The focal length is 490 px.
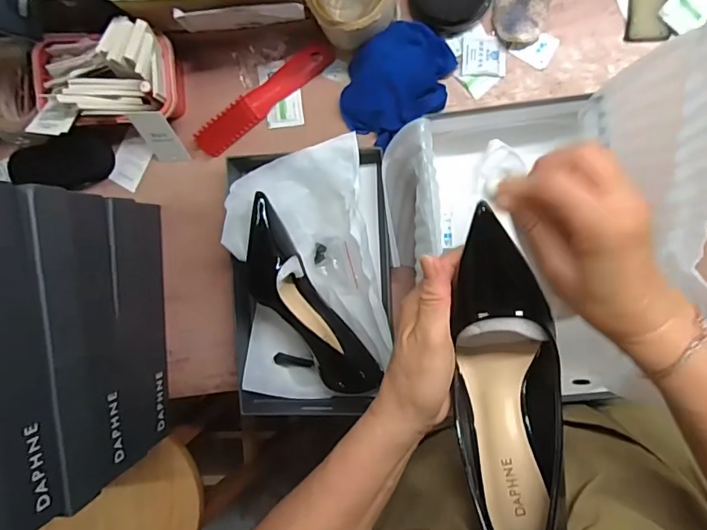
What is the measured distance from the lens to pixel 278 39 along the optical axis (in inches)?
22.33

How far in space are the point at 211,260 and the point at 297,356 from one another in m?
0.174

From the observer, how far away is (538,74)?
541 mm

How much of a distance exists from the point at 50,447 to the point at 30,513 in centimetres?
5.2

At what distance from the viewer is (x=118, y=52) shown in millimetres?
533

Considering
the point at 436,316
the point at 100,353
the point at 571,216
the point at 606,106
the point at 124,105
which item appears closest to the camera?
the point at 571,216

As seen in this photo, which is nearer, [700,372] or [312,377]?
[700,372]

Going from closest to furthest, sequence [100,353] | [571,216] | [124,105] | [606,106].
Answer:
[571,216] < [606,106] < [100,353] < [124,105]

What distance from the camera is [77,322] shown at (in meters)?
0.487

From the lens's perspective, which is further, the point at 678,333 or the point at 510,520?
the point at 510,520

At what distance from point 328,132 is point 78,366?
359mm

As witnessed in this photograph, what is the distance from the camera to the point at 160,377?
0.627 metres

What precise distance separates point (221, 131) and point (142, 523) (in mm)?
574

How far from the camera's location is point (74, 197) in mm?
490

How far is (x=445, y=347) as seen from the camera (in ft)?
1.034

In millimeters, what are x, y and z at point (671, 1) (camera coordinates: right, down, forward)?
(338, -280, 495)

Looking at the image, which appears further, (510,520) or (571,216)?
(510,520)

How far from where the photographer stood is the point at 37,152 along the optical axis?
26.03 inches

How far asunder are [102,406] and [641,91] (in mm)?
588

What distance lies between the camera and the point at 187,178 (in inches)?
24.83

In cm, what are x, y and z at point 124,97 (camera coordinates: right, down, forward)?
(-25.8, -19.0, 58.2)

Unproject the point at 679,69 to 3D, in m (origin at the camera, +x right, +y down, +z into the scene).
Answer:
(0.249, -0.150, 0.357)

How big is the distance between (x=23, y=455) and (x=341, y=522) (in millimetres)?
275
